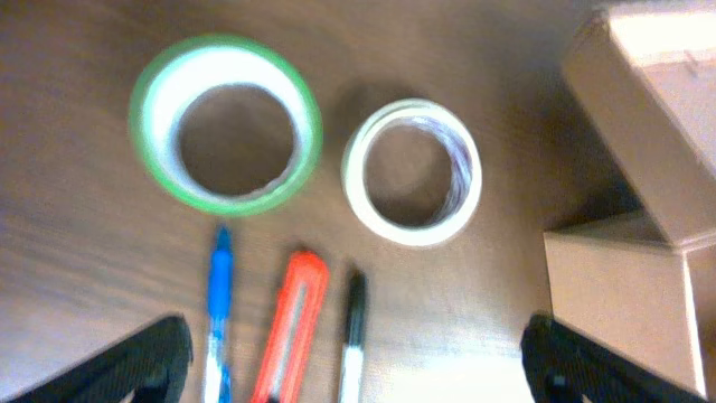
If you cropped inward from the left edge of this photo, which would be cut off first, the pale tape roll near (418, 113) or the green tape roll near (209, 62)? the green tape roll
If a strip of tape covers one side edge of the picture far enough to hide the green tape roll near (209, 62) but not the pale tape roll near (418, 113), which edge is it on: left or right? left
